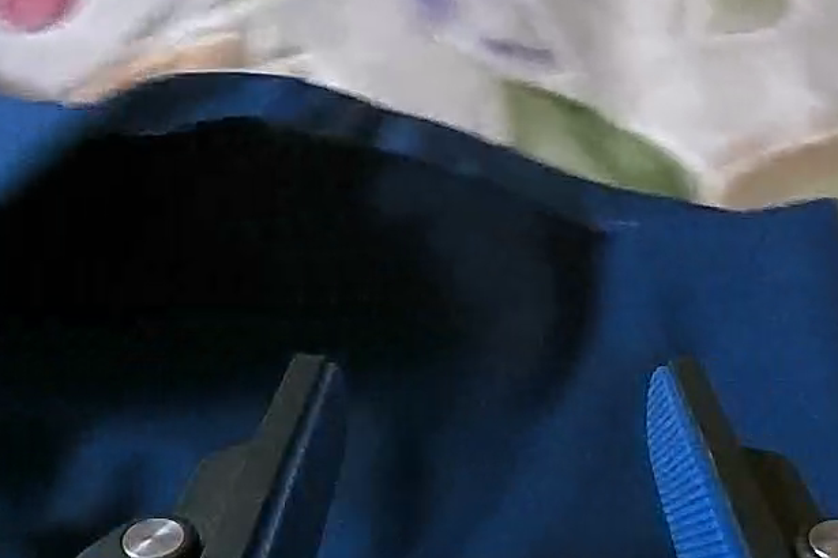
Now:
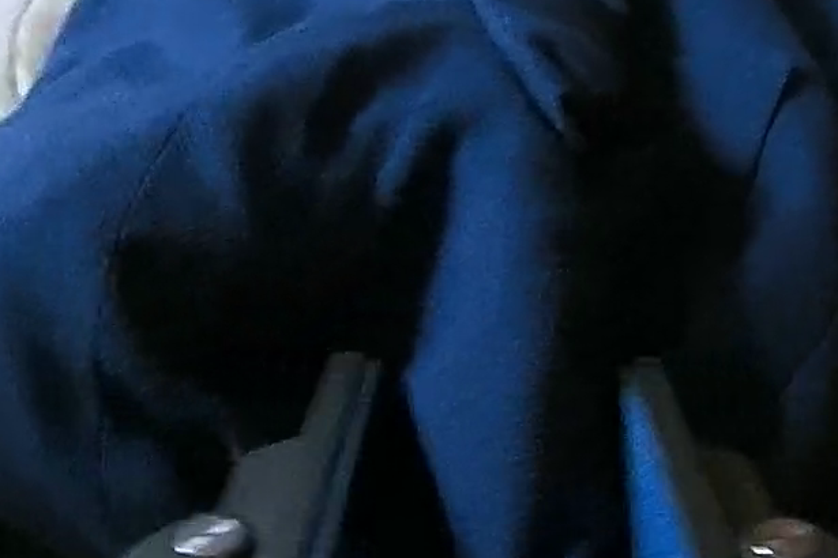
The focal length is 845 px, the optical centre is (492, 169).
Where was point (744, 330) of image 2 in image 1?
out of view
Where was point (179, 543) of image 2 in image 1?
on the gripper
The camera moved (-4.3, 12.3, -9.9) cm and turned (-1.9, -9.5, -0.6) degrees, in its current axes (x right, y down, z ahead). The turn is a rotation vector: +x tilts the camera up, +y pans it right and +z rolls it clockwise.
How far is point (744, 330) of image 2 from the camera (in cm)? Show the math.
In image 1: out of view, so can't triangulate
Depth ≈ 14.8 cm
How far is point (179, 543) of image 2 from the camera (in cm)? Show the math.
In image 1: it moves with the camera, so can't triangulate
Depth ≈ 7.1 cm
